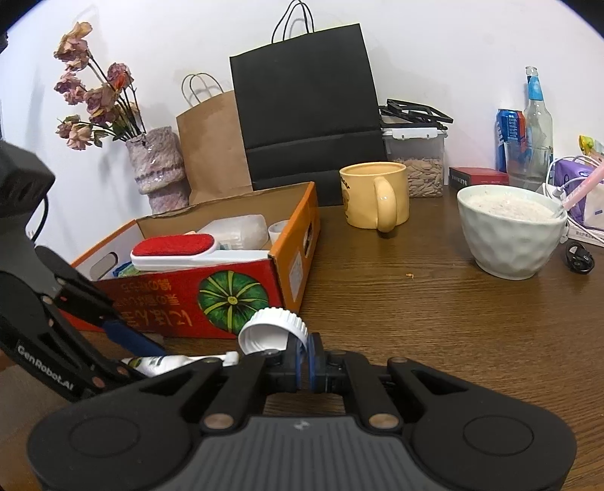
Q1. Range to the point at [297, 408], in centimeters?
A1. 15.6 cm.

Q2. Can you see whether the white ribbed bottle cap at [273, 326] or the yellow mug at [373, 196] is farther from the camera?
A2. The yellow mug.

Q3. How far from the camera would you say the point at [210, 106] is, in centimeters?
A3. 50.9 cm.

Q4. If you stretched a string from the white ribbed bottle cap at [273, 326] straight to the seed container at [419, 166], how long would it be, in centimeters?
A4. 41.1 cm.

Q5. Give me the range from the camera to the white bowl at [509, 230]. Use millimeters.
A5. 180 mm.

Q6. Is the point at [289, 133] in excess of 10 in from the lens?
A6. Yes.

